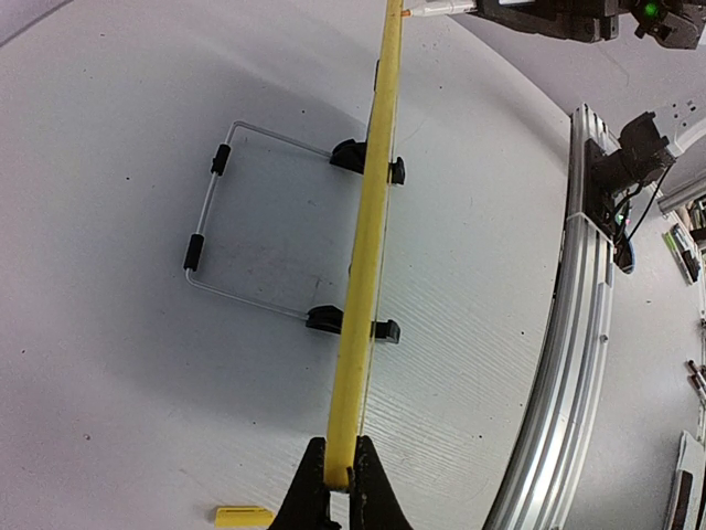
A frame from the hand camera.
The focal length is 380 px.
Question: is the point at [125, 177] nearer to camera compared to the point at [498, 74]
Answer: Yes

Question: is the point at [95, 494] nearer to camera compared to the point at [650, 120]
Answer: Yes

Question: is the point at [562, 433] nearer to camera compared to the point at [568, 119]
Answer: Yes

